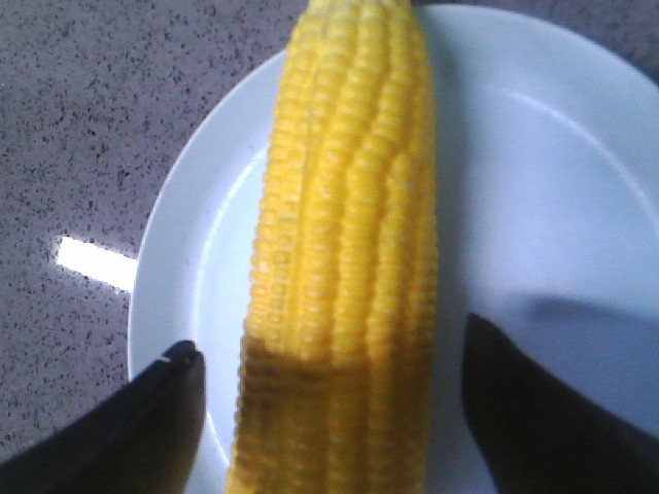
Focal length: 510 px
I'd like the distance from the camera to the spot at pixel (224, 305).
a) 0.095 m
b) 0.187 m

b) 0.187 m

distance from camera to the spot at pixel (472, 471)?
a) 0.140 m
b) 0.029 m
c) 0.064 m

a) 0.140 m

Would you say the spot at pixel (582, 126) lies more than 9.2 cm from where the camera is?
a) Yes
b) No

a) Yes

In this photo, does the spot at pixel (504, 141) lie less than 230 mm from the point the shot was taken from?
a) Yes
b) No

a) Yes

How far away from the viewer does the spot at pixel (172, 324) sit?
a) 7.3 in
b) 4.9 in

a) 7.3 in

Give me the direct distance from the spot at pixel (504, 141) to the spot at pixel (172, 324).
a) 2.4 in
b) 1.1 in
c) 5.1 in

c) 5.1 in

